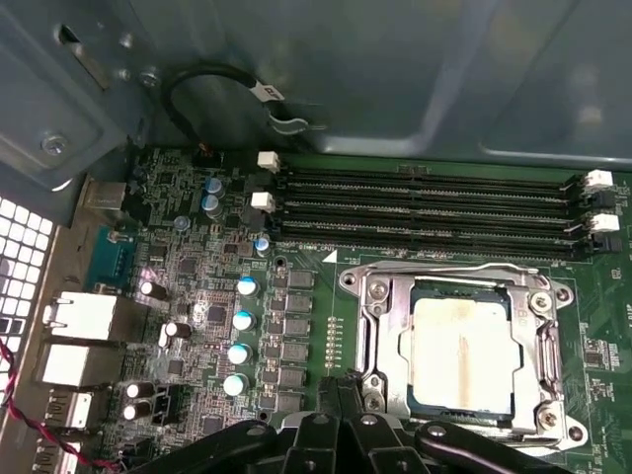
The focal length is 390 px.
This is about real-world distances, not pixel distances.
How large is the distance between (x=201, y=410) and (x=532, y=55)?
0.184 metres

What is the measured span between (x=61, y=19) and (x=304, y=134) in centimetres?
10.4

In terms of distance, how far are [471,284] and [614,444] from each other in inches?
3.24

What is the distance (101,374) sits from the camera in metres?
0.156

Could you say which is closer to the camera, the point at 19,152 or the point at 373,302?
the point at 19,152

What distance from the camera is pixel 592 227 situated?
166 millimetres

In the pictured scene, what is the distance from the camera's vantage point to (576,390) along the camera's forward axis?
16.2cm

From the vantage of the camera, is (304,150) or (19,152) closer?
(19,152)

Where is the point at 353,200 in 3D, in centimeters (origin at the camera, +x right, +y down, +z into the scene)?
(1.8, -2.0, 18.6)

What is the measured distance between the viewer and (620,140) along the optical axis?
0.170 metres

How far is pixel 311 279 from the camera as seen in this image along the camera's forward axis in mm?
175

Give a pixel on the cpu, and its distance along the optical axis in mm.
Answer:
[459,356], 160 mm

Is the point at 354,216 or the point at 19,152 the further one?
the point at 354,216

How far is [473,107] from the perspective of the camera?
158mm

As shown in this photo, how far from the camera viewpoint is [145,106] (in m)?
0.158

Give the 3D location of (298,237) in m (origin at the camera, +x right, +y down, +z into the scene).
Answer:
(-0.007, -0.002, 0.181)

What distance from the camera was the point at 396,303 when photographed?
0.555 ft

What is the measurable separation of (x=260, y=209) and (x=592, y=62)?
13.4 cm
